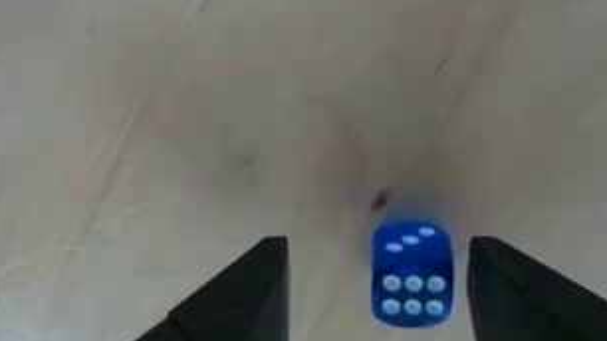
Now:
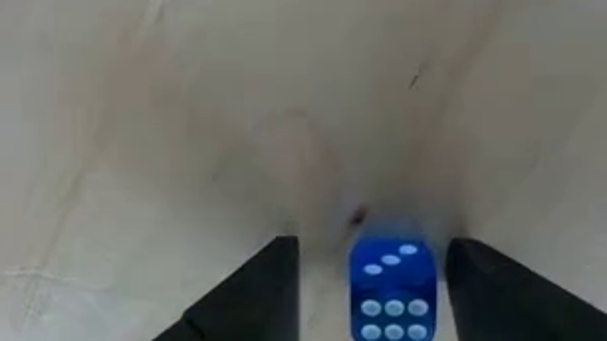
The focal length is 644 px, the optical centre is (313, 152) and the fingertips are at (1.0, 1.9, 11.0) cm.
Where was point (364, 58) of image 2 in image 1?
[388, 53]
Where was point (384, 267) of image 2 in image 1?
[404, 246]
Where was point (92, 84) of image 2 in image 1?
[134, 72]
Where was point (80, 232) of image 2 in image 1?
[116, 212]
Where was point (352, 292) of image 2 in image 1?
[373, 269]
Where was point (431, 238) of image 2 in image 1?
[447, 223]
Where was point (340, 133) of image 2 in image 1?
[364, 122]
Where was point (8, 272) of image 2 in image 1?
[47, 248]
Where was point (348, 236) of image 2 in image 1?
[371, 217]
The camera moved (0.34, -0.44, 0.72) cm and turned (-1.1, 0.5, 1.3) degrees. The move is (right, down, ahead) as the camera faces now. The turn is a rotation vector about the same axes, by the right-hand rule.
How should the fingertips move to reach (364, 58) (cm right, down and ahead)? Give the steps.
In image 1: (388, 53)
Lens distortion: small
Without the rotation = (388, 53) rotated by (1.1, -0.5, -1.3) degrees = (380, 39)
Shift in y = 39 - 58 = -19 px
Pixels from centre = 39 - 152 = -113 px
Depth = (focal length * move down - pixels from centre * move ahead) / shift = (644 * (-0.44) - (-113) * 0.72) / (-19) = (-283.36 - (-81.36)) / (-19) = -202 / (-19) = 10.6 cm
Right of the camera = (x - centre x) * depth / focal length = (364 - 313) * 10.6 / 644 = 0.8 cm
Down from the camera = (y - centre y) * depth / focal length = (58 - 152) * 10.6 / 644 = -1.5 cm
Offset = (right, down, depth) - fingertips = (0.8, -1.5, 10.6) - (1.0, 1.9, 11.0) = (-0.2, -3.4, -0.4) cm
Between the fingers? no
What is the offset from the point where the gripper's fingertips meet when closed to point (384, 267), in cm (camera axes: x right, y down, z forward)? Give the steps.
In image 1: (404, 246)
Lens distortion: small
Without the rotation = (404, 246) rotated by (1.1, -0.5, -1.3) degrees = (400, 231)
Shift in y = 231 - 267 = -36 px
Pixels from centre = 231 - 152 = 79 px
Depth = (focal length * move down - pixels from centre * move ahead) / shift = (644 * (-0.44) - 79 * 0.72) / (-36) = (-283.36 - 56.88) / (-36) = -340.24 / (-36) = 9.5 cm
Right of the camera = (x - centre x) * depth / focal length = (384 - 313) * 9.5 / 644 = 1.0 cm
Down from the camera = (y - centre y) * depth / focal length = (267 - 152) * 9.5 / 644 = 1.7 cm
Offset = (right, down, depth) - fingertips = (1.0, 1.7, 9.5) - (1.0, 1.9, 11.0) = (0.0, -0.2, -1.5) cm
Between the fingers? yes
